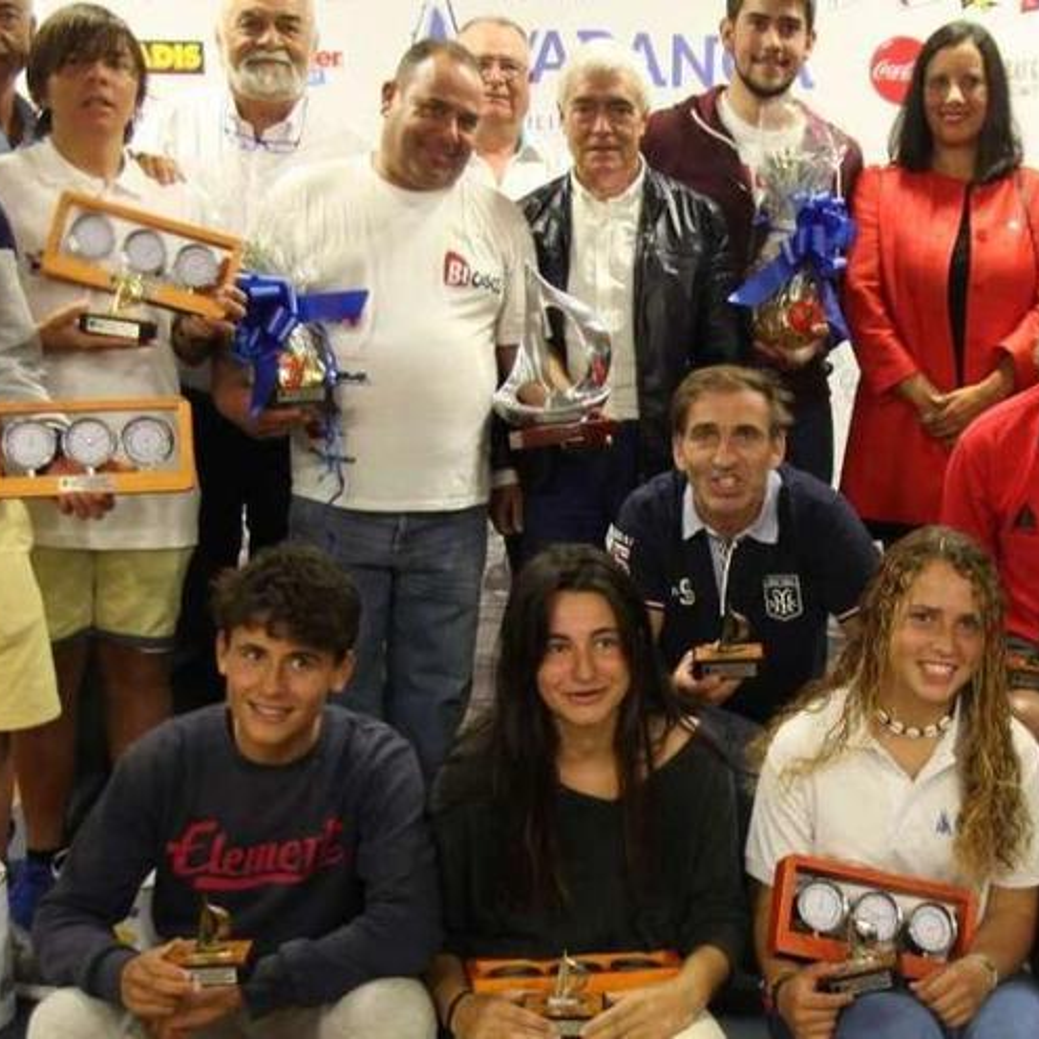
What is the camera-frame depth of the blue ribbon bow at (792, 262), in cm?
375.0
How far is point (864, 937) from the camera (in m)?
2.633
